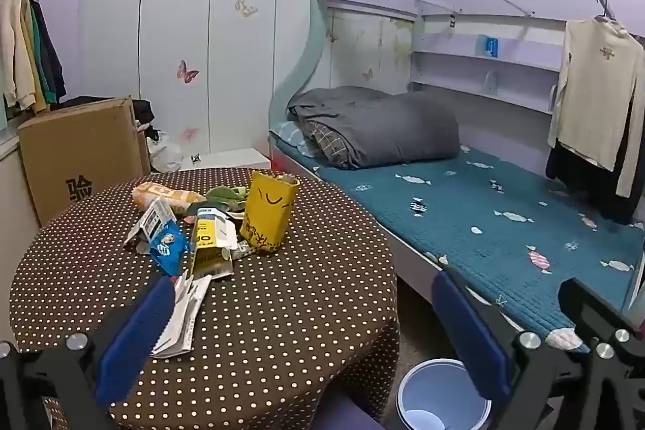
the yellow paper bag at pixel 269,212 major axis length	9.7 centimetres.
the blue wrapper at pixel 167,245 depth estimate	36.0 centimetres.
farther from viewpoint the cardboard box at pixel 86,156 vs the brown dotted cloth at pixel 279,334	The cardboard box.
